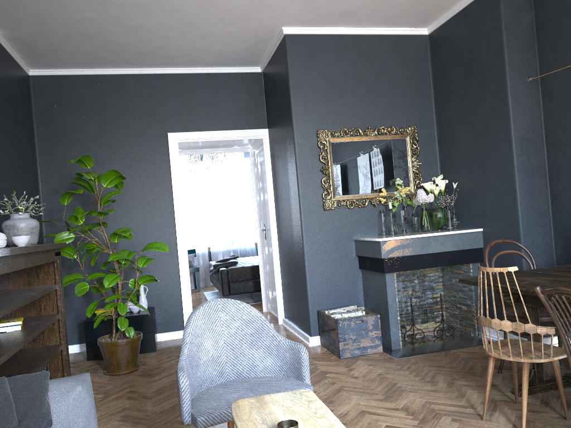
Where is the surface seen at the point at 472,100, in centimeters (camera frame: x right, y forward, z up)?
(167, 440, 108)

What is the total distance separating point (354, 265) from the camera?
478 cm

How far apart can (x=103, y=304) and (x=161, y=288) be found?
622mm

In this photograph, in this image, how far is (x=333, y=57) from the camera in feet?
15.7

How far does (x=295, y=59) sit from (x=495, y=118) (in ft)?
6.15

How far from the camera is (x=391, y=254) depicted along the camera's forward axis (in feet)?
13.8

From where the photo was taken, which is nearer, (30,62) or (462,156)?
(462,156)

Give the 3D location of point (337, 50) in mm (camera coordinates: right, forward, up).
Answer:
(499, 4783, 1654)

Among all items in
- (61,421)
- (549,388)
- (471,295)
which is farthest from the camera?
(471,295)

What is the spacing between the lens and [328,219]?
4.72m

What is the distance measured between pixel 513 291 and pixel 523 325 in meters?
0.21

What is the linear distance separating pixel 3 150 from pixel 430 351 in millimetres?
3931

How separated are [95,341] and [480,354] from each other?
11.5 feet

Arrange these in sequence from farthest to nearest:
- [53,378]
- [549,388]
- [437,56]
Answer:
[437,56]
[53,378]
[549,388]

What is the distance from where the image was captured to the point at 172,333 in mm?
5451

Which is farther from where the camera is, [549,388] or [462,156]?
[462,156]

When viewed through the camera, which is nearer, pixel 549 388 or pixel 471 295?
pixel 549 388

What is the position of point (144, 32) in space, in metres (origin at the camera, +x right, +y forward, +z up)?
(-1.27, 4.46, 1.71)

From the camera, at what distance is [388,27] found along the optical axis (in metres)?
4.86

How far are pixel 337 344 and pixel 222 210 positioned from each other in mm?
6397

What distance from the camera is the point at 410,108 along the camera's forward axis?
495 centimetres

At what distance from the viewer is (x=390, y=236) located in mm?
4409

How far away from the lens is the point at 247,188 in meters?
10.7
